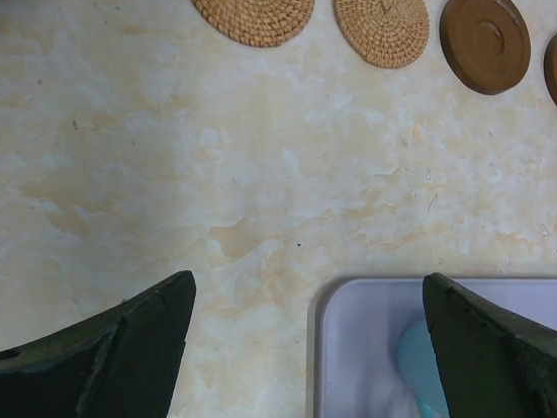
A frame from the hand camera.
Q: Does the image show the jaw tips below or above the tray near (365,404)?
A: Above
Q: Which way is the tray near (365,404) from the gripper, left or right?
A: Right
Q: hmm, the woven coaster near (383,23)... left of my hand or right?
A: Right
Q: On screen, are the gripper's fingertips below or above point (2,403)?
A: Above
